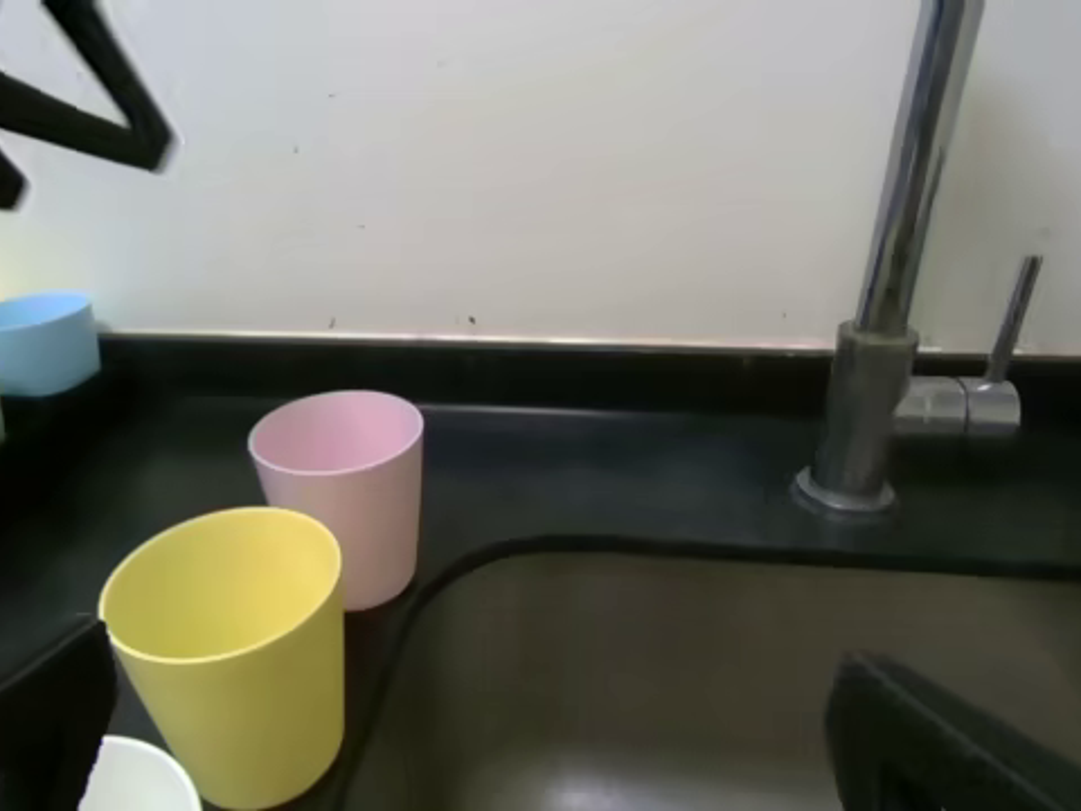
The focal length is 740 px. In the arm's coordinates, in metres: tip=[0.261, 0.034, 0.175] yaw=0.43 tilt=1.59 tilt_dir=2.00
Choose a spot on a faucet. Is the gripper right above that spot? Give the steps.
Faucet: at (901, 271)
Where the gripper would land: below the image
Offset right in the image: about 0.202 m
Offset up in the image: about 0.277 m
Image right, in the arm's axes = (cos(yaw), sin(yaw)) = (cos(0.43), sin(0.43)) = (0.909, 0.417)
Image up, in the arm's axes = (-sin(yaw), cos(yaw)) = (-0.417, 0.909)
Move = offset right * image right + offset up * image up = 0.202 * (0.909, 0.417) + 0.277 * (-0.417, 0.909) = (0.068, 0.336) m
Goal = tip + move = (0.261, 0.034) + (0.068, 0.336) = (0.329, 0.370) m
Distance to move = sqrt(0.068^2 + 0.336^2) = 0.343 m
Lined up (within 0.02 m)? 0.343 >= 0.02, so no
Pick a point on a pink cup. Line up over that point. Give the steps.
Pink cup: at (343, 494)
Where the gripper would land: below the image
Offset right in the image: about -0.061 m
Offset up in the image: about 0.176 m
Image right, in the arm's axes = (cos(yaw), sin(yaw)) = (cos(0.43), sin(0.43)) = (0.909, 0.417)
Image up, in the arm's axes = (-sin(yaw), cos(yaw)) = (-0.417, 0.909)
Move = offset right * image right + offset up * image up = -0.061 * (0.909, 0.417) + 0.176 * (-0.417, 0.909) = (-0.129, 0.135) m
Goal = tip + move = (0.261, 0.034) + (-0.129, 0.135) = (0.132, 0.169) m
Distance to move = sqrt((-0.129)^2 + 0.135^2) = 0.187 m
Lined up to begin with (within 0.02 m)? 0.187 >= 0.02, so no
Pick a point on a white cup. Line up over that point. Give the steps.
White cup: at (140, 780)
Where the gripper would land: below the image
Offset right in the image: about -0.126 m
Offset up in the image: about 0.090 m
Image right, in the arm's axes = (cos(yaw), sin(yaw)) = (cos(0.43), sin(0.43)) = (0.909, 0.417)
Image up, in the arm's axes = (-sin(yaw), cos(yaw)) = (-0.417, 0.909)
Move = offset right * image right + offset up * image up = -0.126 * (0.909, 0.417) + 0.090 * (-0.417, 0.909) = (-0.152, 0.029) m
Goal = tip + move = (0.261, 0.034) + (-0.152, 0.029) = (0.109, 0.063) m
Distance to move = sqrt((-0.152)^2 + 0.029^2) = 0.155 m
Lined up to begin with (within 0.02 m)? 0.155 >= 0.02, so no
